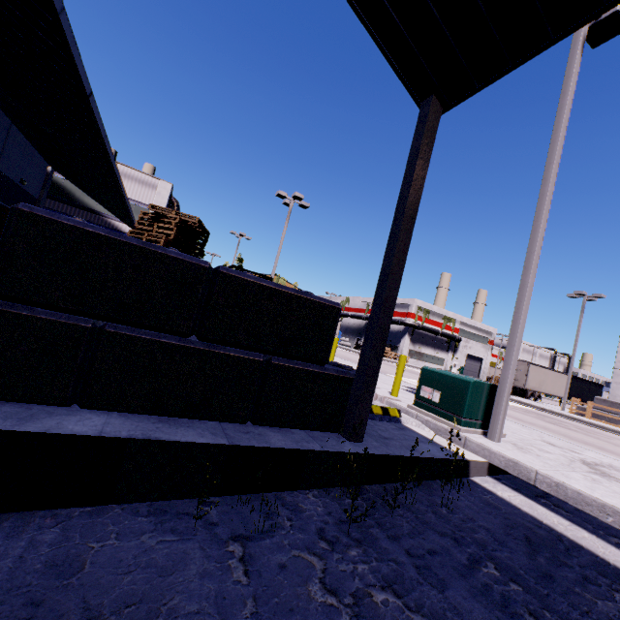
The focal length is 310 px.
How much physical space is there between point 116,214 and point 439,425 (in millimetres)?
24478

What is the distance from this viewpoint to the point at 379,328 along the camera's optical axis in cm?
473

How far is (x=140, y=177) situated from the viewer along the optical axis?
24.6 metres

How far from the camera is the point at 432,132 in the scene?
196 inches

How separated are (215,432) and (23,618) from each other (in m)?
1.95

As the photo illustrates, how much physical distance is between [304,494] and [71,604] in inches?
92.7

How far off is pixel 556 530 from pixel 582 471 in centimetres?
212

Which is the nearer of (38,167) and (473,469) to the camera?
(473,469)

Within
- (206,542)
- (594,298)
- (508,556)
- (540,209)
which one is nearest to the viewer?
(206,542)

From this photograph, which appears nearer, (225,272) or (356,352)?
(225,272)

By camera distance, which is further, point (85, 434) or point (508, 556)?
point (508, 556)

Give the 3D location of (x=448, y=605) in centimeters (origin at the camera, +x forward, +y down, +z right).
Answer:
(257, 246, 115)

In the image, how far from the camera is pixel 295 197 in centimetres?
2092

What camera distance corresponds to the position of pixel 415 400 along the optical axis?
24.5 ft

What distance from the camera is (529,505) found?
4688 millimetres

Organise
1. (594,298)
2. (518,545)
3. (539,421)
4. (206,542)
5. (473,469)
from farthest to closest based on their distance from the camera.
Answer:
(594,298) > (539,421) > (473,469) > (518,545) > (206,542)

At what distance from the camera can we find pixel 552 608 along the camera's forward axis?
2.76 m

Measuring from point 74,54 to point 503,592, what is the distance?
34.4ft

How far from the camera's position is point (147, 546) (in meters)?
2.58

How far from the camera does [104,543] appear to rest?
253 centimetres

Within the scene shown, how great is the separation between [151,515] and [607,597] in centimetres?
451

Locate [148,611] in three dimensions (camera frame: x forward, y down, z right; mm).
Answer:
(2062, 2008, -1073)

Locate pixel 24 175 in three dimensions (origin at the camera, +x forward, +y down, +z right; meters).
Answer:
(18.67, -8.08, -17.18)
